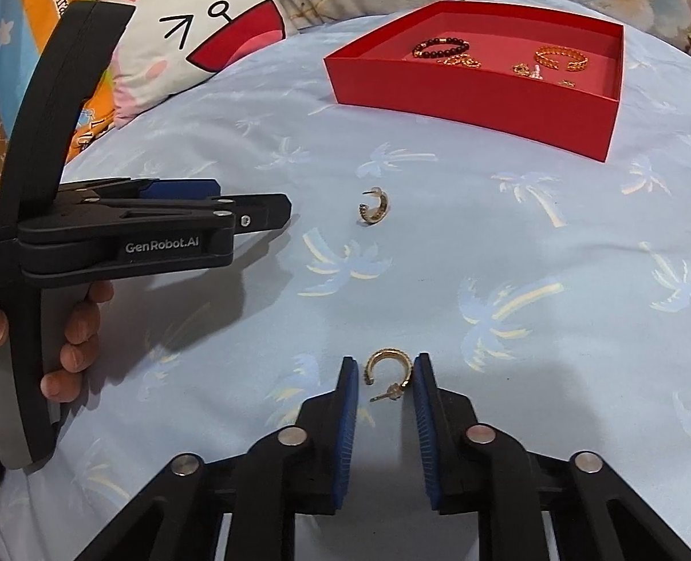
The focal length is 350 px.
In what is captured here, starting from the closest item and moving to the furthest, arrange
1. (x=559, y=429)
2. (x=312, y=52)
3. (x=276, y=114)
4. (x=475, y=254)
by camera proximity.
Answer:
(x=559, y=429)
(x=475, y=254)
(x=276, y=114)
(x=312, y=52)

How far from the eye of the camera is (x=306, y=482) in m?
0.069

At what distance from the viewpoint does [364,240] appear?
0.176 meters

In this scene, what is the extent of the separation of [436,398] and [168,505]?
0.244 feet

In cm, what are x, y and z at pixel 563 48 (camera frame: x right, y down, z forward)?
(23.5, -26.4, 27.9)

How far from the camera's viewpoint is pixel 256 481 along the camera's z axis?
0.210ft

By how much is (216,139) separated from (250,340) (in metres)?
0.241

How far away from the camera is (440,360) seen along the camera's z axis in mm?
126

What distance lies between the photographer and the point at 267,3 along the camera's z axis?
48.6 cm

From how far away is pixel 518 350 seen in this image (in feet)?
0.396

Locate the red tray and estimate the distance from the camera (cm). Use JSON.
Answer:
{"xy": [476, 91], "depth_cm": 20.9}

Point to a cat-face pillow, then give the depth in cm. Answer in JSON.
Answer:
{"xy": [202, 27], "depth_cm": 45.3}

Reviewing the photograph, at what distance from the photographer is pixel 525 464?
0.062 m

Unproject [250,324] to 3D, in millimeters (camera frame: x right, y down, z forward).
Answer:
(-43, 20, 157)

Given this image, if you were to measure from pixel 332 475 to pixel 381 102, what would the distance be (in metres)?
0.280

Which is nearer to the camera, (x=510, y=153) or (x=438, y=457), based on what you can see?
(x=438, y=457)

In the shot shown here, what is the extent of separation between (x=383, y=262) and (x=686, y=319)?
0.491 feet

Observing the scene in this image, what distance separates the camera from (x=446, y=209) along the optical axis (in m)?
0.179

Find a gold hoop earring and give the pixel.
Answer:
(388, 373)

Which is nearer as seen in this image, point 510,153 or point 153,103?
point 510,153
